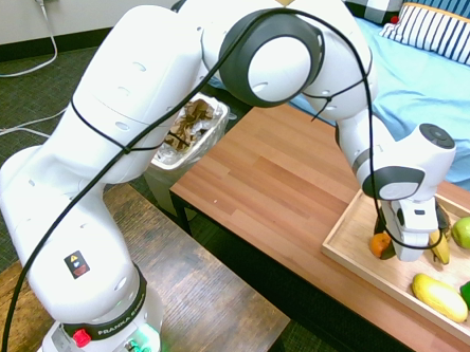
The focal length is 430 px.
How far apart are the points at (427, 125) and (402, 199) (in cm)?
13.9
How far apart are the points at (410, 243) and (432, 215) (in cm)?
6.8
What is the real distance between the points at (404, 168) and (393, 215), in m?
0.207
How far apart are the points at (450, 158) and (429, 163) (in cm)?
4.0
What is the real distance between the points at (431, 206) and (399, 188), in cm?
12.7
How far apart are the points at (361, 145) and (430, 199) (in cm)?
17.7
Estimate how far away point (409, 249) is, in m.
0.817
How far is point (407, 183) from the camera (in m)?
0.722
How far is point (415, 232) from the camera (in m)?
0.805
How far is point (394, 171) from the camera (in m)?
0.721
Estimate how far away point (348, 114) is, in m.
0.565
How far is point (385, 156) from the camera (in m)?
0.740
